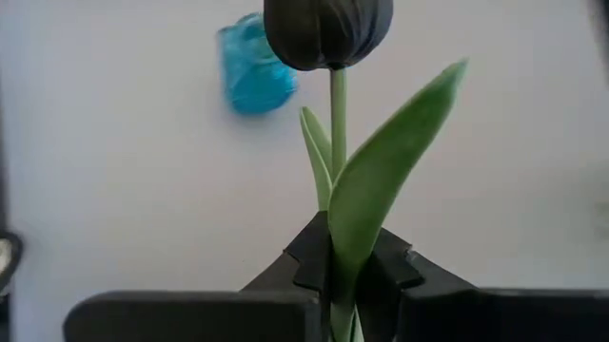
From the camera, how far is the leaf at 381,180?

7.4 cm.

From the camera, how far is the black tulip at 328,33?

8.0 cm.

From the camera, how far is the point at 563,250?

45.6 cm.

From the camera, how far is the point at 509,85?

46.8 cm.

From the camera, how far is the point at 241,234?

34.0 cm.

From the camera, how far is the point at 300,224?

36.0 cm.

